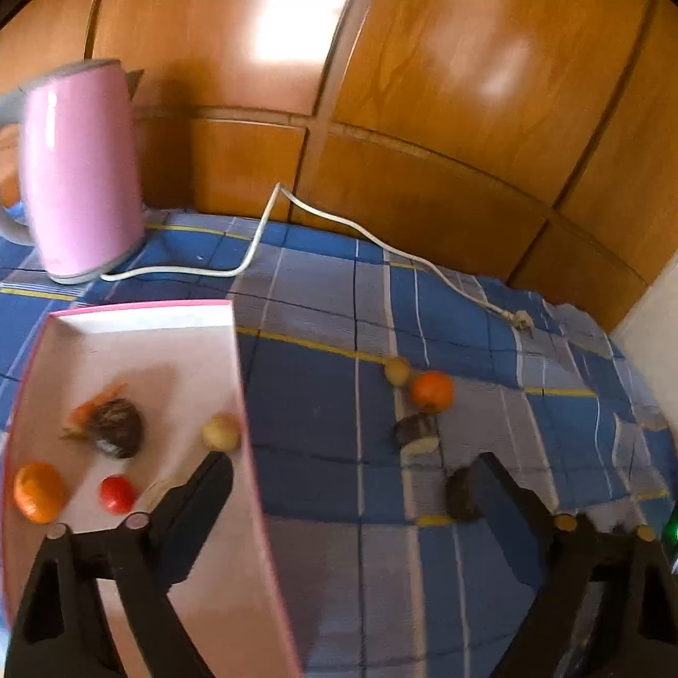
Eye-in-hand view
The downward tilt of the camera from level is 45 deg.
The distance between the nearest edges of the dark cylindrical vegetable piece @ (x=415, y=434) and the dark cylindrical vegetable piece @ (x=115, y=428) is 18.2 cm.
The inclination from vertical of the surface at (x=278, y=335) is 90 deg.
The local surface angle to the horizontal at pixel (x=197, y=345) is 2 deg.
